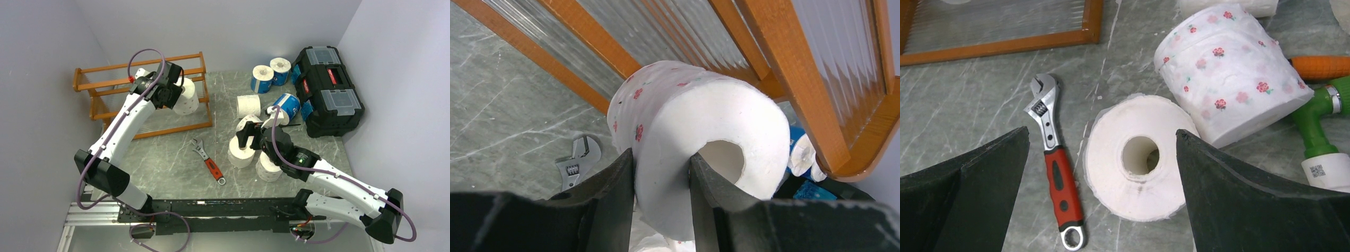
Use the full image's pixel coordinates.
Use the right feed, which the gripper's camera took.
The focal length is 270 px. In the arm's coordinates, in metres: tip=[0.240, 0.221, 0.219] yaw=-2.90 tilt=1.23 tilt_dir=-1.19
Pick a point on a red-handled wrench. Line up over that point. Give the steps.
Red-handled wrench: at (1055, 164)
Spot straight below the gripper: (1161, 162)
Error right in the image ≈ -0.154 m
Error up in the image ≈ 0.007 m
Image right, in the arm's axes = (cos(yaw), sin(yaw)) = (cos(-2.90), sin(-2.90)) = (-0.971, -0.239)
Image up, in the arm's axes = (-sin(yaw), cos(yaw)) = (0.239, -0.971)
Move = error right × image right + error up × image up = -0.154 × (-0.971, -0.239) + 0.007 × (0.239, -0.971) = (0.151, 0.030) m
Target = tip + move = (0.240, 0.221) + (0.151, 0.030) = (0.391, 0.251) m
Distance to move = √(0.151² + 0.030²) = 0.154 m
Lined up already (within 0.02 m)? 0.154 ≥ 0.02, so no
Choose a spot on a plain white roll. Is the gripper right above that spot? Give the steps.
Plain white roll: at (1135, 164)
Spot straight below the gripper: (1161, 162)
Error right in the image ≈ -0.020 m
Error up in the image ≈ -0.004 m
Image right, in the arm's axes = (cos(yaw), sin(yaw)) = (cos(-2.90), sin(-2.90)) = (-0.971, -0.239)
Image up, in the arm's axes = (-sin(yaw), cos(yaw)) = (0.239, -0.971)
Move = error right × image right + error up × image up = -0.020 × (-0.971, -0.239) + (-0.004) × (0.239, -0.971) = (0.018, 0.009) m
Target = tip + move = (0.240, 0.221) + (0.018, 0.009) = (0.258, 0.230) m
Distance to move = √(0.018² + 0.009²) = 0.02012 m
Lined up (within 0.02 m)? 0.02012 ≥ 0.02, so no
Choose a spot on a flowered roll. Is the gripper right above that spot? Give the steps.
Flowered roll: at (1228, 71)
Spot straight below the gripper: (1161, 162)
Error right in the image ≈ 0.075 m
Error up in the image ≈ 0.071 m
Image right, in the arm's axes = (cos(yaw), sin(yaw)) = (cos(-2.90), sin(-2.90)) = (-0.971, -0.239)
Image up, in the arm's axes = (-sin(yaw), cos(yaw)) = (0.239, -0.971)
Move = error right × image right + error up × image up = 0.075 × (-0.971, -0.239) + 0.071 × (0.239, -0.971) = (-0.056, -0.087) m
Target = tip + move = (0.240, 0.221) + (-0.056, -0.087) = (0.184, 0.134) m
Distance to move = √((-0.056)² + (-0.087)²) = 0.103 m
Lined up (within 0.02 m)? 0.103 ≥ 0.02, so no
